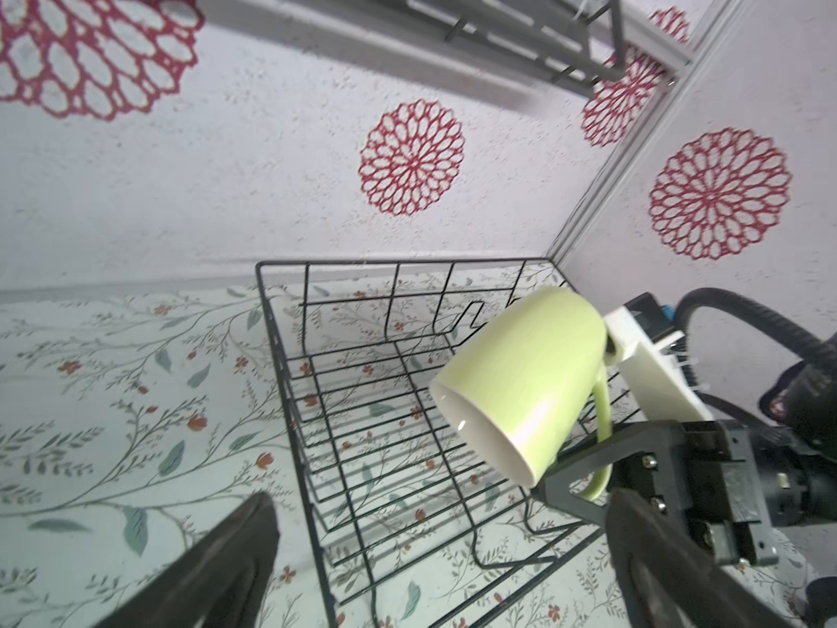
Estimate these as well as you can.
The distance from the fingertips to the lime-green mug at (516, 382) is 0.08 meters.
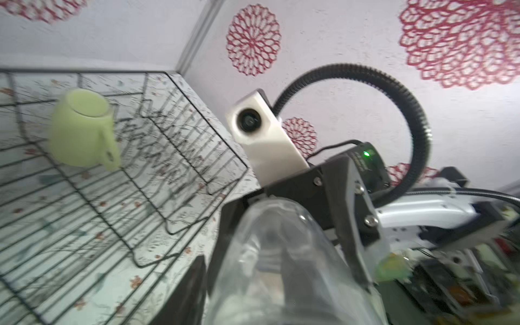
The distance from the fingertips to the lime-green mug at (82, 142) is 0.32 meters.
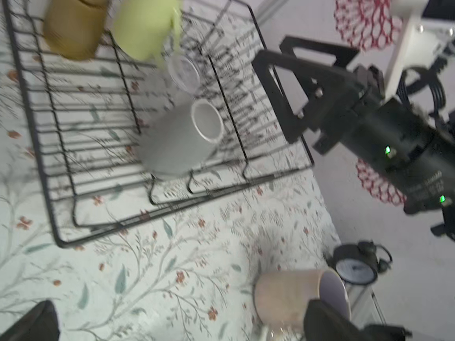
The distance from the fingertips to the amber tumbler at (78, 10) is 0.31 meters.
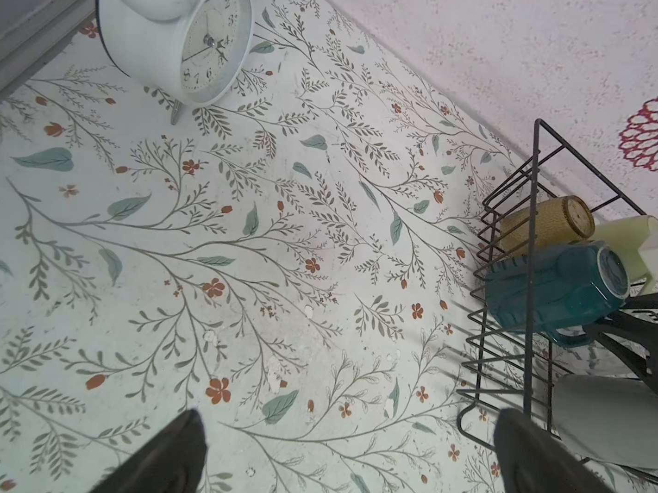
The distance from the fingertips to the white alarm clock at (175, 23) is 0.25 meters.
